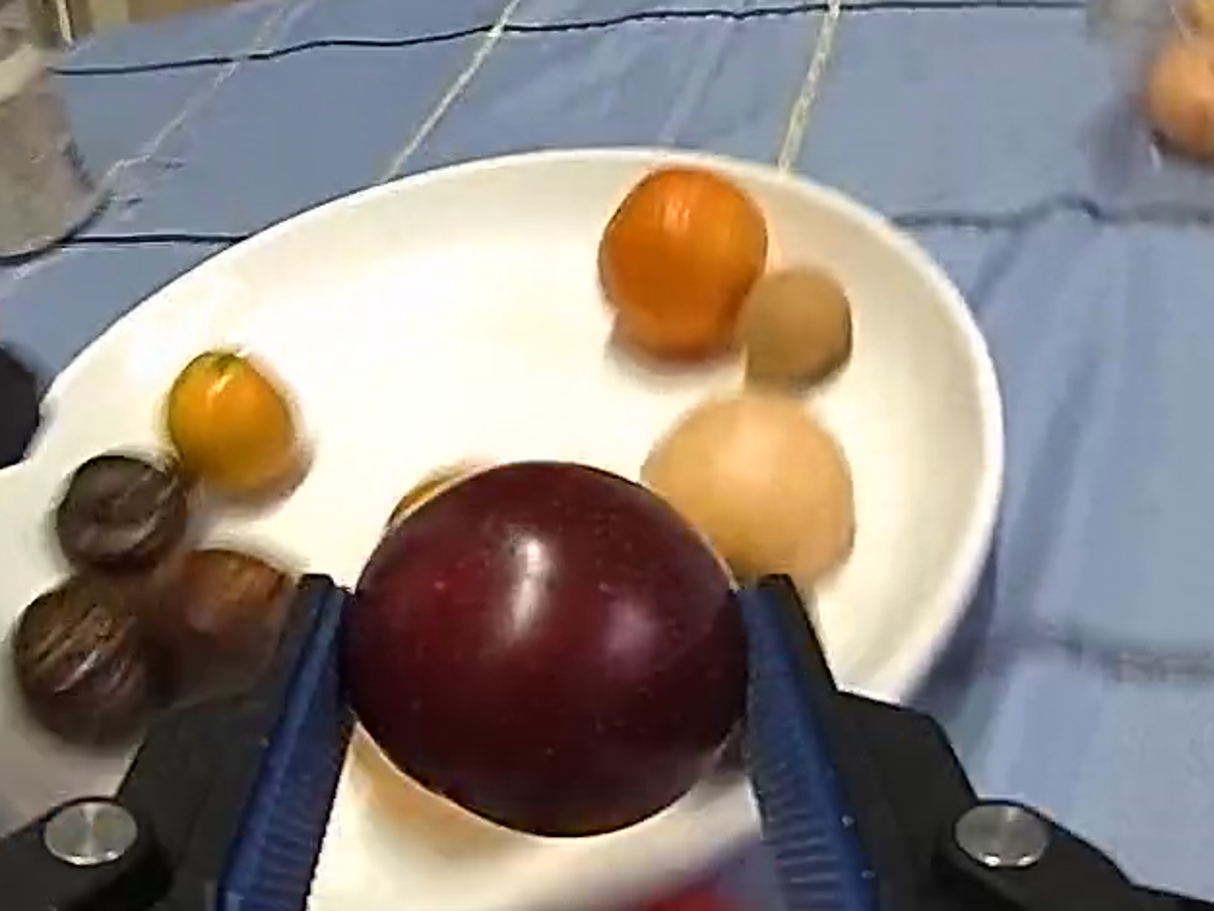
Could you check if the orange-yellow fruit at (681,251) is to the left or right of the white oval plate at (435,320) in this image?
right
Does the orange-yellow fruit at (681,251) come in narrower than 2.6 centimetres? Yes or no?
No
